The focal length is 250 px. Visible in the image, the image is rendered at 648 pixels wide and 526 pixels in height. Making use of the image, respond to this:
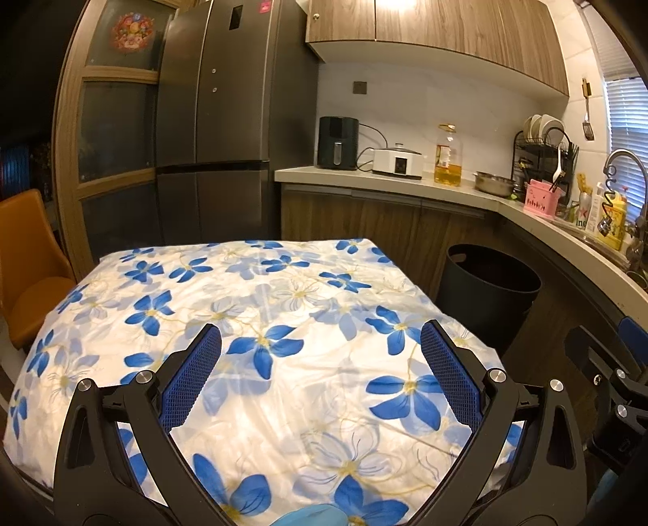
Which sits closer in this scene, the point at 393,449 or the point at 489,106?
the point at 393,449

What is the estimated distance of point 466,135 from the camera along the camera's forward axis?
1.189 m

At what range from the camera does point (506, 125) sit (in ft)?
3.493

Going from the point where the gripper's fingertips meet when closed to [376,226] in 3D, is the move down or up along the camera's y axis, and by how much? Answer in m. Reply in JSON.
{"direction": "up", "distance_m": 0.167}

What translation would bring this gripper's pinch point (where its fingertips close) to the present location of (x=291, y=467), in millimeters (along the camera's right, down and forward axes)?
(-27, 158, 34)

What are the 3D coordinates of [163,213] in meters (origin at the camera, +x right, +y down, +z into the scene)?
(-0.884, -0.250, 1.166)

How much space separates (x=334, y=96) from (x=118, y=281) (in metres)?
1.509

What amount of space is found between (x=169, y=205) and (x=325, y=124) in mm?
951

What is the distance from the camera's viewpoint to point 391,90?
4.000 ft

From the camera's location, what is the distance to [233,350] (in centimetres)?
28.0

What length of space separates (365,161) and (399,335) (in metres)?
1.239

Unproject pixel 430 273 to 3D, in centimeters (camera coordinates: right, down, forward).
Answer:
(48.9, 7.1, 103.6)

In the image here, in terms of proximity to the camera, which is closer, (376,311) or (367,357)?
(367,357)

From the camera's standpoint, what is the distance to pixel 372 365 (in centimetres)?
28.6

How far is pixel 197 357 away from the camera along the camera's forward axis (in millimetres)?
85

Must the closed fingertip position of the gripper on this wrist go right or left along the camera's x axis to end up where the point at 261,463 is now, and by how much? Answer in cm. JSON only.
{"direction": "left", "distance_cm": 5.4}

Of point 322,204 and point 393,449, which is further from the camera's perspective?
point 322,204

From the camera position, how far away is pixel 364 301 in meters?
0.396

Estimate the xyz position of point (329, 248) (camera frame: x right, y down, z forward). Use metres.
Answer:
(0.021, -0.026, 0.654)

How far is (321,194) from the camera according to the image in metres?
1.035

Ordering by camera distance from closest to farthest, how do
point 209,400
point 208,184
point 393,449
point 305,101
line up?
point 393,449 → point 209,400 → point 208,184 → point 305,101

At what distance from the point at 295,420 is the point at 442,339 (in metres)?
0.194

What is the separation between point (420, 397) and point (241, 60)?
1.196 metres

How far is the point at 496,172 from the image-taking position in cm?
121.3

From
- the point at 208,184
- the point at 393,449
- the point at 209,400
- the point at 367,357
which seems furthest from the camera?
the point at 208,184

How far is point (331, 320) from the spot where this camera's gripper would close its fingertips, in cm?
23.1

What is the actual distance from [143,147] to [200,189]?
543mm
